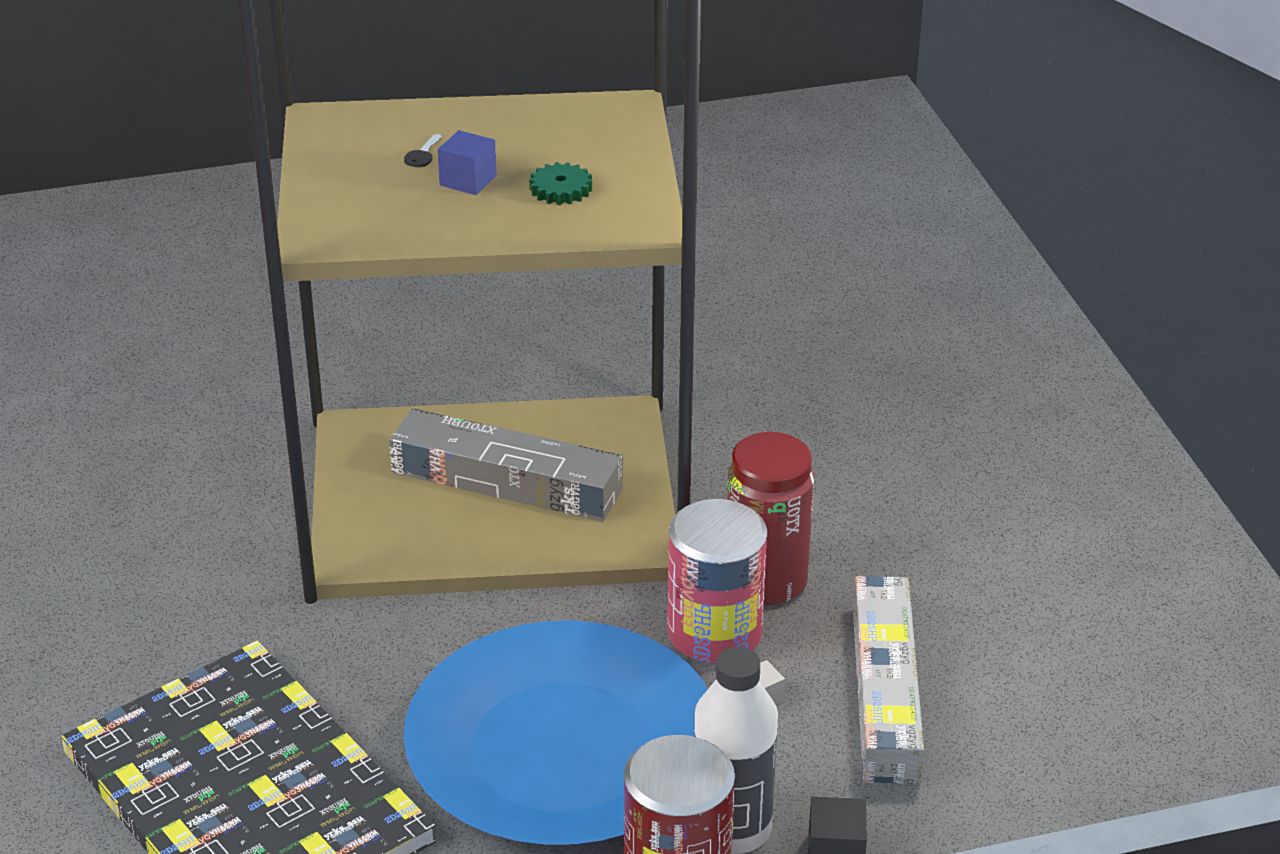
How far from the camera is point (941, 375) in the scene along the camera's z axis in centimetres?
210.3

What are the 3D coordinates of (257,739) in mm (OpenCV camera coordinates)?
(-280, 229, 1712)

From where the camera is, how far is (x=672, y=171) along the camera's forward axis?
5.802 feet

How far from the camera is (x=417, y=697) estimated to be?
173.8 centimetres

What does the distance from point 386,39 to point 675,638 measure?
827 millimetres

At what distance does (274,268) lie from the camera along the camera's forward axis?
1662 mm

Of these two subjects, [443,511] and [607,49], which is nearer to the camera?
[443,511]

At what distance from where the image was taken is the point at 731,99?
249.8cm

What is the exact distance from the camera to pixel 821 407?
2064 millimetres

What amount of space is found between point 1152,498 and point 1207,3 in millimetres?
2452

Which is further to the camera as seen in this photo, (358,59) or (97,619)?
(358,59)

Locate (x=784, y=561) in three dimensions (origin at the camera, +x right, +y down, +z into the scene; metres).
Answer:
(0.113, 0.105, 1.824)

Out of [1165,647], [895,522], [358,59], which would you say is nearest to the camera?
[1165,647]

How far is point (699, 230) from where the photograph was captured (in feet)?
7.522

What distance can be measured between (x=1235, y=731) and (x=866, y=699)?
281mm

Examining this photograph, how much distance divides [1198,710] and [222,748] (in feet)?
2.391

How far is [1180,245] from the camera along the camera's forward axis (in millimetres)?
3707
